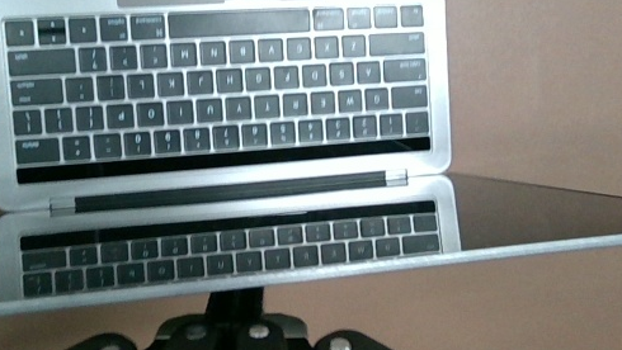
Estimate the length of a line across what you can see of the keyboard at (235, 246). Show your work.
True size ≈ 18.4 cm
Edge pixels: (23, 267), (438, 226)
Size in pixels = √((438 - 23)² + (267 - 226)²) = 417 px
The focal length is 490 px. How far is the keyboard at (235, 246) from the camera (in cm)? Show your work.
Depth = focal length × true size / size in pixels = 490 × 18.4 / 417 = 21.6 cm
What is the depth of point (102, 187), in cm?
31.1
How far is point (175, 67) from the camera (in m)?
0.314
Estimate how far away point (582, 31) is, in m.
0.360
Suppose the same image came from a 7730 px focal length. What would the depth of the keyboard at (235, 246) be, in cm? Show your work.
Depth = focal length × true size / size in pixels = 7730 × 18.4 / 417 = 341.1 cm
